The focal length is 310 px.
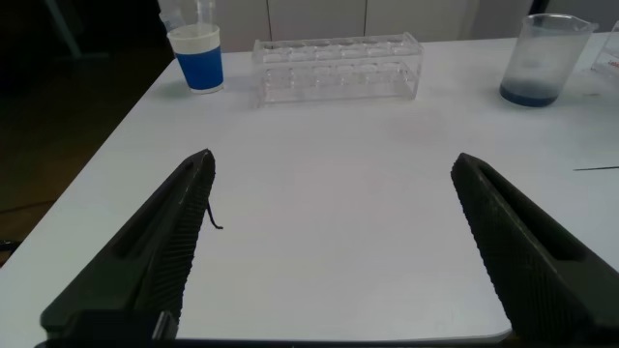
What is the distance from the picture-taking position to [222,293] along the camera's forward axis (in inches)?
9.57

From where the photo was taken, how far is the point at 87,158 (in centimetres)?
169.2

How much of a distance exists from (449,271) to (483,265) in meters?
0.029

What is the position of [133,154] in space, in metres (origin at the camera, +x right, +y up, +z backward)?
(-0.214, 0.023, -0.391)

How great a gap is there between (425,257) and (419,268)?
0.042ft

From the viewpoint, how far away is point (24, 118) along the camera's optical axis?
2060 millimetres

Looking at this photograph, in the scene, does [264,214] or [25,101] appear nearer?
[264,214]

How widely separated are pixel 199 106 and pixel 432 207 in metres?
0.362

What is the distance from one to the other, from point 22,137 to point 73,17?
62.39 inches

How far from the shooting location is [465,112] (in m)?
0.433

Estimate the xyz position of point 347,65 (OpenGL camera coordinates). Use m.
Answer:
(0.063, 0.155, -0.450)

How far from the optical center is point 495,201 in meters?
0.090

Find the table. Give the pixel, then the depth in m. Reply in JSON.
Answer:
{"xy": [329, 241], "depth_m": 0.276}

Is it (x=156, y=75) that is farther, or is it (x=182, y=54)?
(x=156, y=75)

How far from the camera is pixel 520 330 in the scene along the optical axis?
7.8 cm

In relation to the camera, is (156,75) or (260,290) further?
(156,75)

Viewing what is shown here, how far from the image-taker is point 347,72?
459 mm

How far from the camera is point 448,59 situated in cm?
57.7
